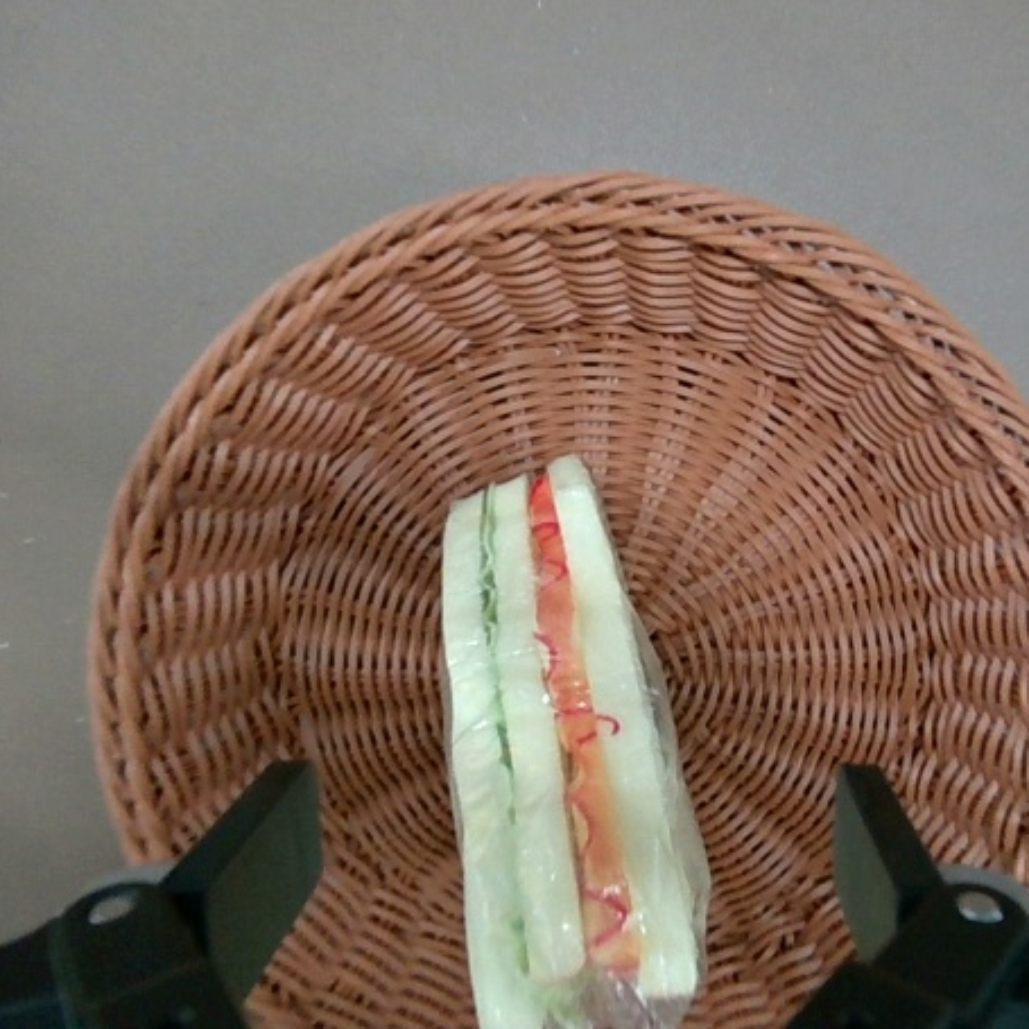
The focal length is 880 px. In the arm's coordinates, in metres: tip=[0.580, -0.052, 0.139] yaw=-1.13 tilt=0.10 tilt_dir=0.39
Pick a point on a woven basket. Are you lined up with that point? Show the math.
Woven basket: pixel (846, 514)
Spot straight below the gripper: (598, 689)
Gap right in the image: about 0.080 m
Gap up in the image: about 0.038 m
Image right, in the arm's axes = (cos(yaw), sin(yaw)) = (cos(-1.13), sin(-1.13)) = (0.427, -0.904)
Image up, in the arm's axes = (-sin(yaw), cos(yaw)) = (0.904, 0.427)
Move = gap right * image right + gap up * image up = 0.080 * (0.427, -0.904) + 0.038 * (0.904, 0.427) = (0.069, -0.056) m
New position = tip + move = (0.580, -0.052) + (0.069, -0.056) = (0.649, -0.108) m
Length of the move = sqrt(0.069^2 + (-0.056)^2) = 0.089 m
Lined up (within 0.02 m)? 0.089 >= 0.02, so no
